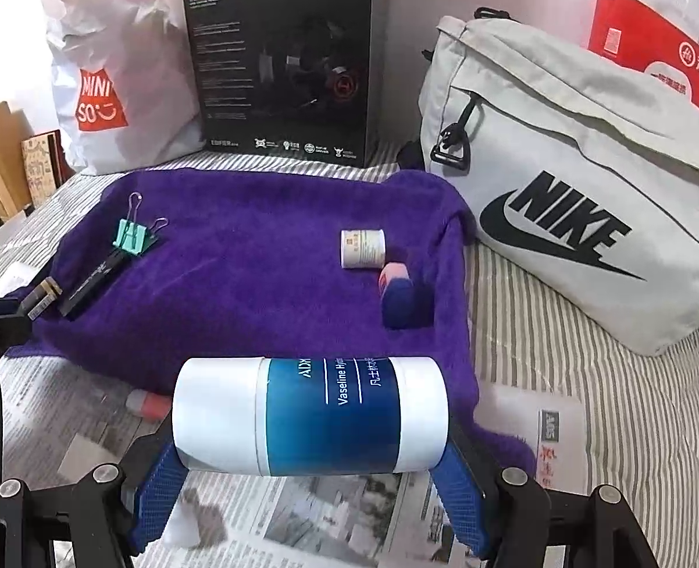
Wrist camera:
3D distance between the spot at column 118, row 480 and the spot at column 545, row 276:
12 in
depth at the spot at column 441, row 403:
4 in
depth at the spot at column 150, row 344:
9 in
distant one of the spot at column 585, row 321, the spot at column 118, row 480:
the spot at column 585, row 321
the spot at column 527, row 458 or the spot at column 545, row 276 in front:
the spot at column 527, row 458
